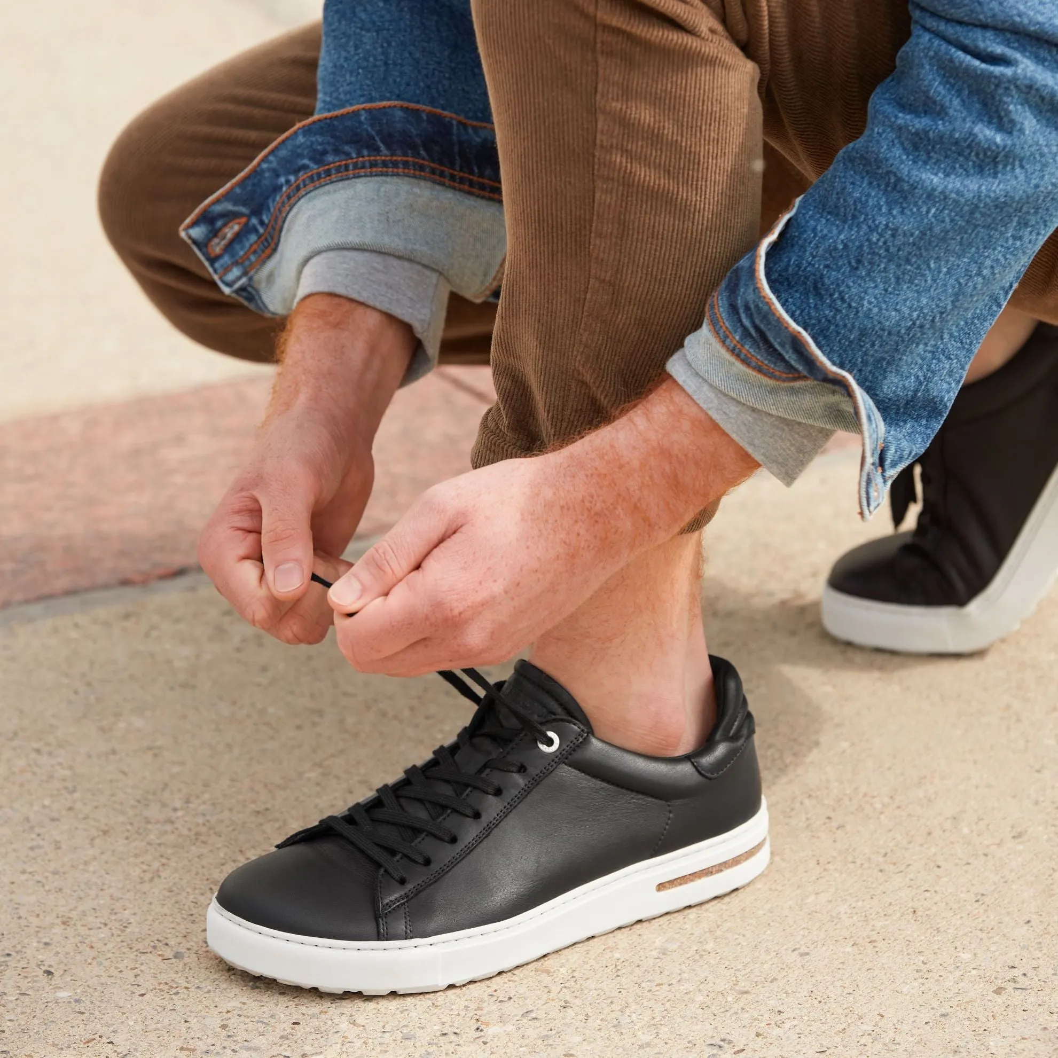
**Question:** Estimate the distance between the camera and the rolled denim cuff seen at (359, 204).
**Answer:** Approx. 43.8 inches.

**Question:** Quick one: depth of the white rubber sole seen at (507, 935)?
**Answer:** Approx. 36.9 inches.

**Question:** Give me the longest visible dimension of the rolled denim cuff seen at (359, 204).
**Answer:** Approx. 7.0 inches.

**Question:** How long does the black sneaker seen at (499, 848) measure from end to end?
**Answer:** Approx. 10.6 inches.

